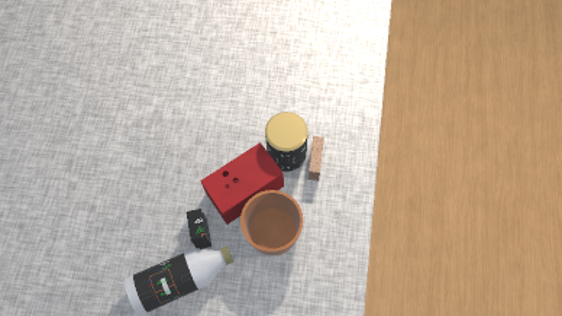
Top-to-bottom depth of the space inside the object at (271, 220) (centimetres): 6.6
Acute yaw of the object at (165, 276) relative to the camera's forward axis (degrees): 69
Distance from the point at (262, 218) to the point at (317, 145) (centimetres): 16.4
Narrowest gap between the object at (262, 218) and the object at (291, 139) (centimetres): 6.0
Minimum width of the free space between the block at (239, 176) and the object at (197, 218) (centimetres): 2.4
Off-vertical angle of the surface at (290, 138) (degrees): 89
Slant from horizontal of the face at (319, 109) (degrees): 0
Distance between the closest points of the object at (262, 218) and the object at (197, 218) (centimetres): 5.9
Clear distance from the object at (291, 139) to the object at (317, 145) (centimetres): 0.9
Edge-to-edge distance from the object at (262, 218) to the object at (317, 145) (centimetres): 6.5
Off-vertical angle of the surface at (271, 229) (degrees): 90
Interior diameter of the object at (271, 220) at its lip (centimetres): 9.5
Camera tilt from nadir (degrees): 21
